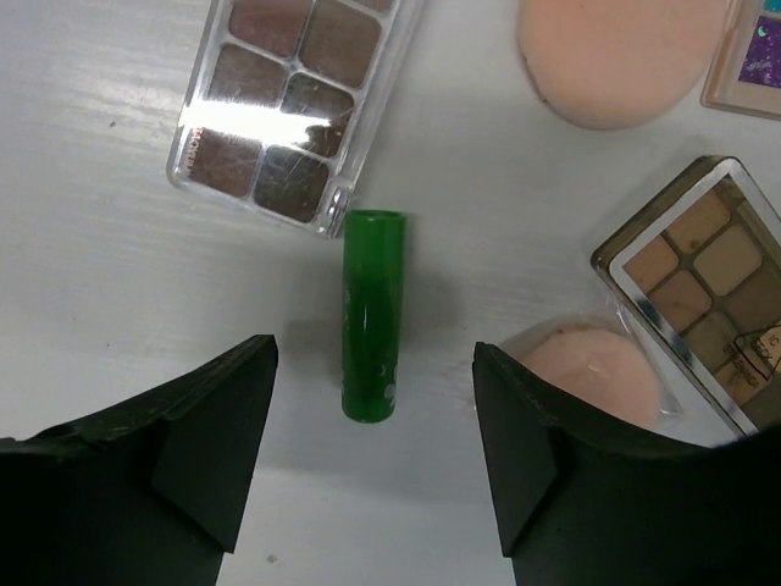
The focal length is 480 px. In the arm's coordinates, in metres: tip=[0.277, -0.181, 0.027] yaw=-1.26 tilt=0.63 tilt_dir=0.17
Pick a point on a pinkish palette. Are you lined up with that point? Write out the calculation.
Pinkish palette: pixel (294, 103)
Going straight down, the gripper lands at: (370, 351)
Gap right in the image ≈ -0.021 m
Gap up in the image ≈ 0.073 m
Image right, in the arm's axes = (cos(yaw), sin(yaw)) = (cos(-1.26), sin(-1.26)) = (0.306, -0.952)
Image up, in the arm's axes = (-sin(yaw), cos(yaw)) = (0.952, 0.306)
Move = gap right · image right + gap up · image up = -0.021 · (0.306, -0.952) + 0.073 · (0.952, 0.306) = (0.063, 0.042) m
Goal = tip + move = (0.277, -0.181) + (0.063, 0.042) = (0.340, -0.139) m
Distance to move = √(0.063² + 0.042²) = 0.076 m
Lined up (within 0.02 m)? 0.076 ≥ 0.02, so no
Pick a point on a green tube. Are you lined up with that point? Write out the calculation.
Green tube: pixel (372, 315)
Going straight down, the gripper lands at: (370, 351)
Gap right in the image ≈ 0.001 m
Gap up in the image ≈ 0.011 m
Image right, in the arm's axes = (cos(yaw), sin(yaw)) = (cos(-1.26), sin(-1.26)) = (0.306, -0.952)
Image up, in the arm's axes = (-sin(yaw), cos(yaw)) = (0.952, 0.306)
Move = gap right · image right + gap up · image up = 0.001 · (0.306, -0.952) + 0.011 · (0.952, 0.306) = (0.011, 0.002) m
Goal = tip + move = (0.277, -0.181) + (0.011, 0.002) = (0.288, -0.179) m
Distance to move = √(0.011² + 0.002²) = 0.011 m
Lined up (within 0.02 m)? 0.011 < 0.02, so yes
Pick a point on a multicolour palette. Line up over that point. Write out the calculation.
Multicolour palette: pixel (757, 62)
Going straight down, the gripper lands at: (370, 351)
Gap right in the image ≈ 0.118 m
Gap up in the image ≈ 0.086 m
Image right, in the arm's axes = (cos(yaw), sin(yaw)) = (cos(-1.26), sin(-1.26)) = (0.306, -0.952)
Image up, in the arm's axes = (-sin(yaw), cos(yaw)) = (0.952, 0.306)
Move = gap right · image right + gap up · image up = 0.118 · (0.306, -0.952) + 0.086 · (0.952, 0.306) = (0.118, -0.086) m
Goal = tip + move = (0.277, -0.181) + (0.118, -0.086) = (0.395, -0.267) m
Distance to move = √(0.118² + (-0.086)²) = 0.146 m
Lined up already (within 0.02 m)? 0.146 ≥ 0.02, so no
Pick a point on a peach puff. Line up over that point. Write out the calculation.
Peach puff: pixel (607, 55)
Going straight down, the gripper lands at: (370, 351)
Gap right in the image ≈ 0.070 m
Gap up in the image ≈ 0.088 m
Image right, in the arm's axes = (cos(yaw), sin(yaw)) = (cos(-1.26), sin(-1.26)) = (0.306, -0.952)
Image up, in the arm's axes = (-sin(yaw), cos(yaw)) = (0.952, 0.306)
Move = gap right · image right + gap up · image up = 0.070 · (0.306, -0.952) + 0.088 · (0.952, 0.306) = (0.105, -0.040) m
Goal = tip + move = (0.277, -0.181) + (0.105, -0.040) = (0.382, -0.221) m
Distance to move = √(0.105² + (-0.040)²) = 0.112 m
Lined up already (within 0.02 m)? 0.112 ≥ 0.02, so no
